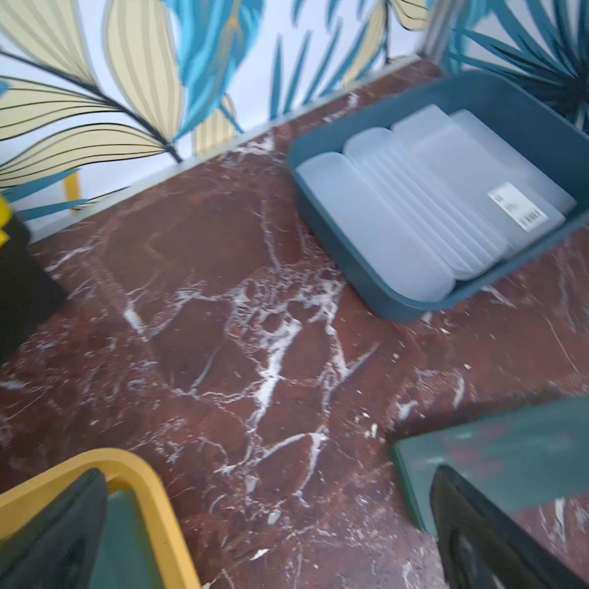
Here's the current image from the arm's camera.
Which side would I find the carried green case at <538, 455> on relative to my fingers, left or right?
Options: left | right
right
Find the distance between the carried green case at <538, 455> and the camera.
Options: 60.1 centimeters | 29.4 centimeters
29.4 centimeters
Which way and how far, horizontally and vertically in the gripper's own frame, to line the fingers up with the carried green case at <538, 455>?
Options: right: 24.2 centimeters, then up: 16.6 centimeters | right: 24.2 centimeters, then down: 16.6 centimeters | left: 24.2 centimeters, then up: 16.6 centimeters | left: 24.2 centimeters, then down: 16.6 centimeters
right: 24.2 centimeters, then down: 16.6 centimeters
